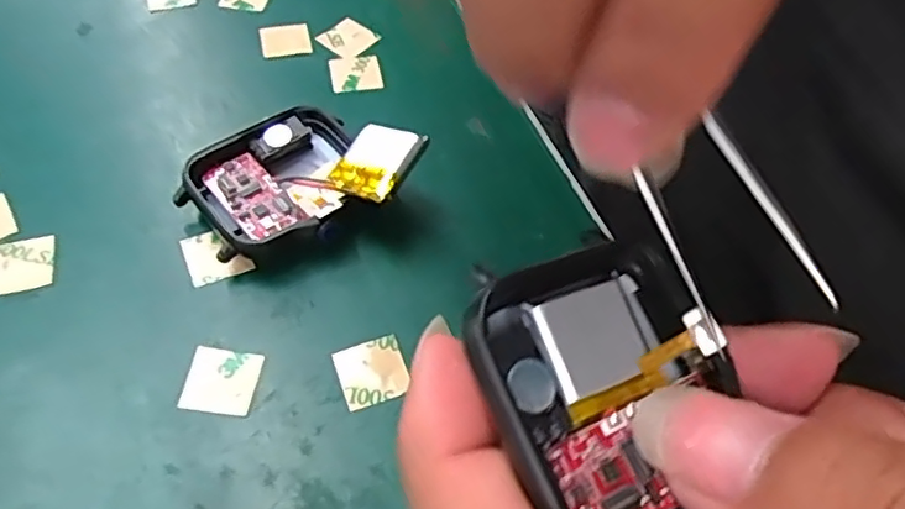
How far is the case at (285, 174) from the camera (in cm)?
18.7
